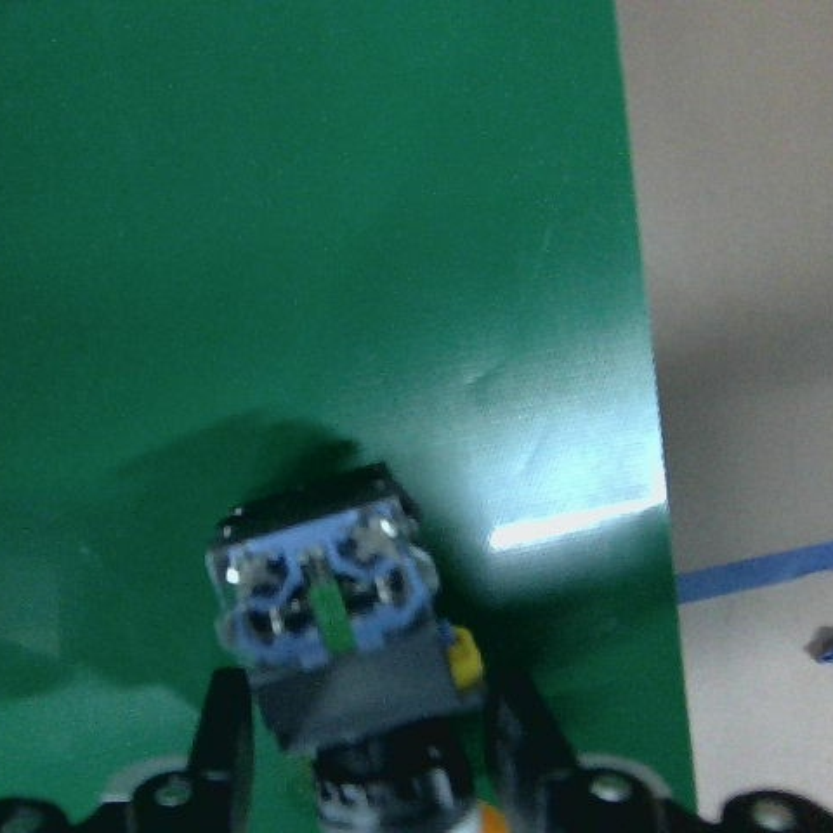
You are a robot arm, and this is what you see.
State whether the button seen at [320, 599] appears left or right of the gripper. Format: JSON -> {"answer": "left"}
